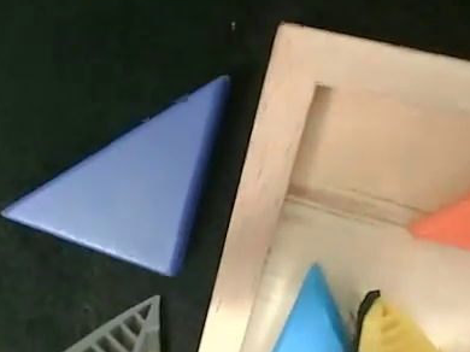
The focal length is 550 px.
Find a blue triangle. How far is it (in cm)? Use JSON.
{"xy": [125, 204], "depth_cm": 12.7}
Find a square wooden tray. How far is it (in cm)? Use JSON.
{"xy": [374, 134], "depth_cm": 11.4}
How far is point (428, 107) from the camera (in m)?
0.108
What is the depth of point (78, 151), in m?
0.133
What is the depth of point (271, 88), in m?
0.113
